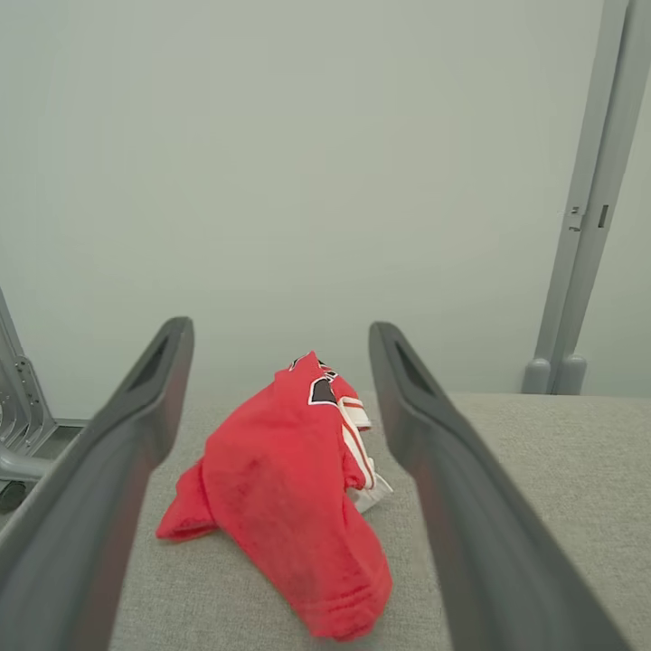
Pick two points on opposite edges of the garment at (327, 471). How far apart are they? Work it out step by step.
Actual size ≈ 13.6 cm
Endpoints: (263, 574), (365, 412)
Size in pixels = sqrt((365 - 263)^2 + (574 - 412)^2) = 191 px
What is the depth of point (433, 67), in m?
0.479
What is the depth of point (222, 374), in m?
0.678
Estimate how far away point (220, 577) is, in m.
0.293
